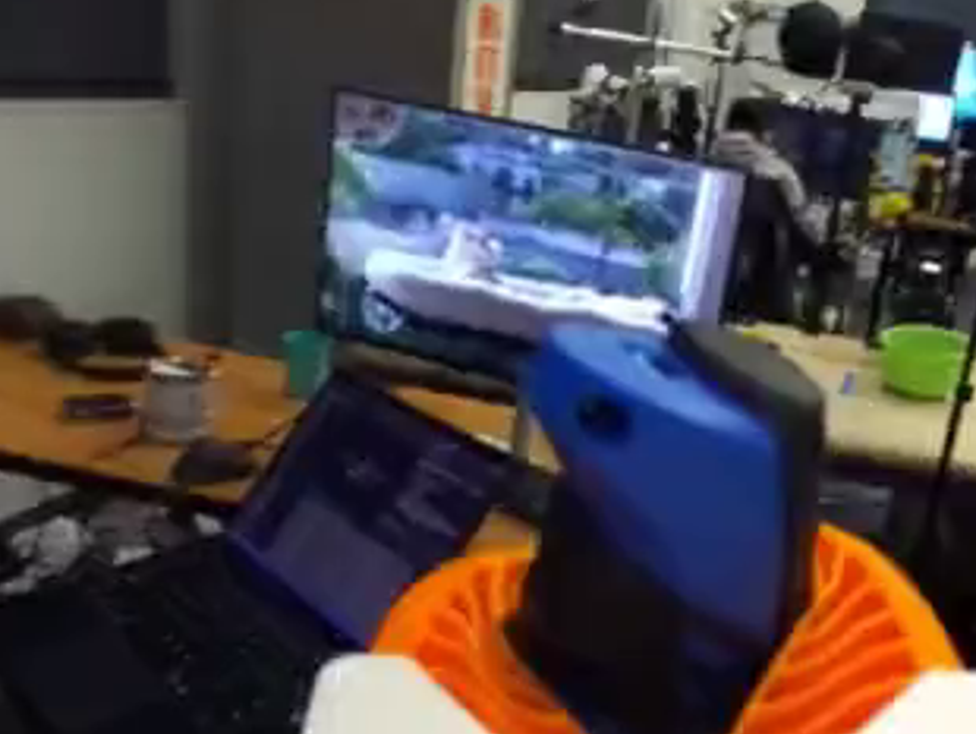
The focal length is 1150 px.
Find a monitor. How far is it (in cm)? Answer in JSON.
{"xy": [508, 228], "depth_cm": 163.0}
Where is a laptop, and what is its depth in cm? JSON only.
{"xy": [158, 656], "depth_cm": 96.5}
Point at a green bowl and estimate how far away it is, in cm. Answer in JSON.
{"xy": [920, 348], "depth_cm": 264.8}
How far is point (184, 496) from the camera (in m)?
1.555
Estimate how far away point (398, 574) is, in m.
0.997
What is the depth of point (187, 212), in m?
3.535
